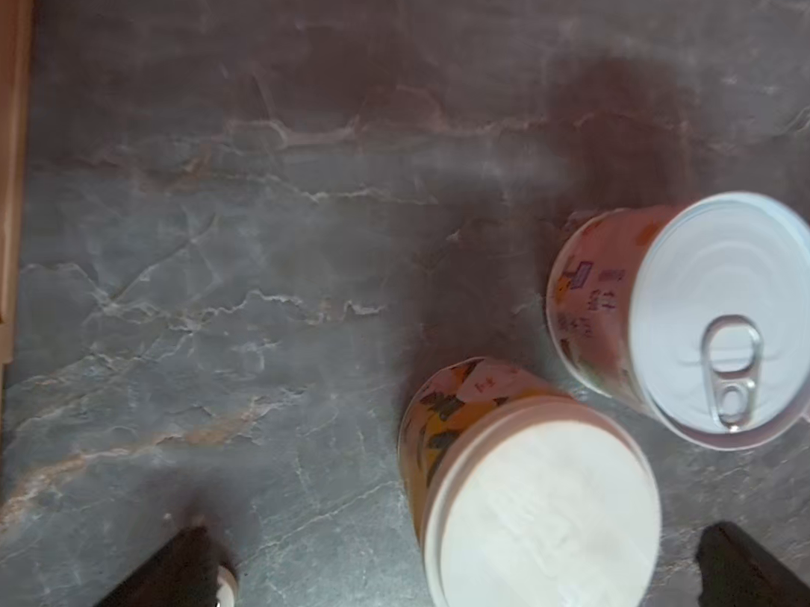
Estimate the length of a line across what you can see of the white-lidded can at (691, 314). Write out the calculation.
Real size: about 7.2 cm
Edge pixels: (641, 410), (756, 194)
Size in the image = sqrt((756 - 641)^2 + (410 - 194)^2) = 245 px
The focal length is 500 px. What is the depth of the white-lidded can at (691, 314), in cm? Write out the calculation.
Distance from the camera = focal length * real size / size in the image = 500 * 7.2 / 245 = 14.7 cm
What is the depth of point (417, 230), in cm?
19.5
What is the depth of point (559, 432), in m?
0.128
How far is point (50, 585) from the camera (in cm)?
16.9
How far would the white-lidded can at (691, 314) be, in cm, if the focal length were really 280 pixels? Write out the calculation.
Distance from the camera = focal length * real size / size in the image = 280 * 7.2 / 245 = 8.2 cm
